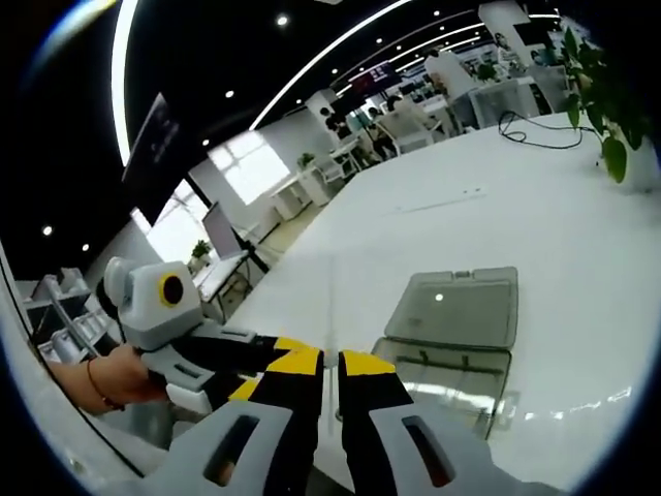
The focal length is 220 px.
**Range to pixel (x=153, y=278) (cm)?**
12 cm or so.

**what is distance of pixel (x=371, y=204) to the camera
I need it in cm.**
Depth: 73 cm.

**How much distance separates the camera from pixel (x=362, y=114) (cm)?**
Close to 303 cm.

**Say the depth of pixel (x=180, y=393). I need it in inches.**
4 in from the camera.

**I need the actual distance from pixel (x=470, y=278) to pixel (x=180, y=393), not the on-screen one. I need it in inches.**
Just about 13 in.

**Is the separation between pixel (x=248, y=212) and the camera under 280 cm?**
No

